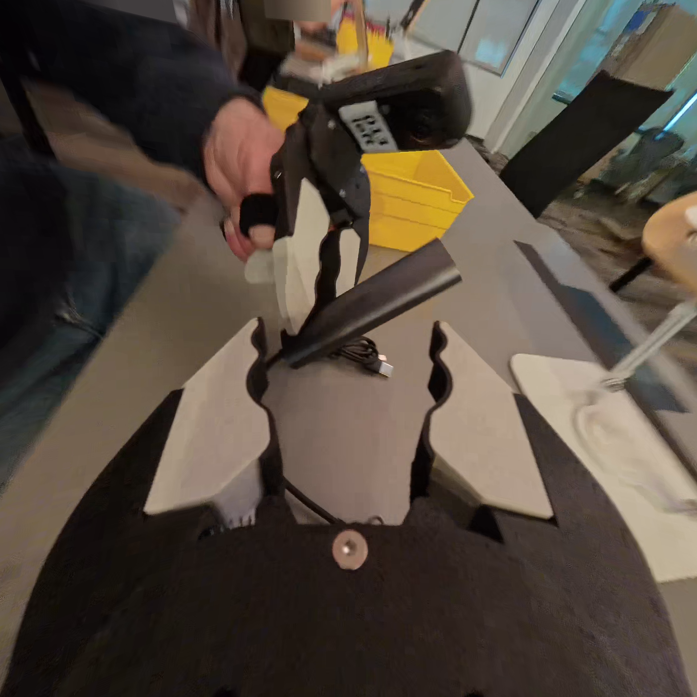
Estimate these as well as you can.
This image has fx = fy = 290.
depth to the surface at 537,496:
6 centimetres
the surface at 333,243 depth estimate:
20 centimetres
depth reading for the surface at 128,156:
168 centimetres
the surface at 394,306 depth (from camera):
16 centimetres
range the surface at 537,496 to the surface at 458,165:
105 centimetres
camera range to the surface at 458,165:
88 centimetres
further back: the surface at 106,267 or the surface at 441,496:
the surface at 106,267
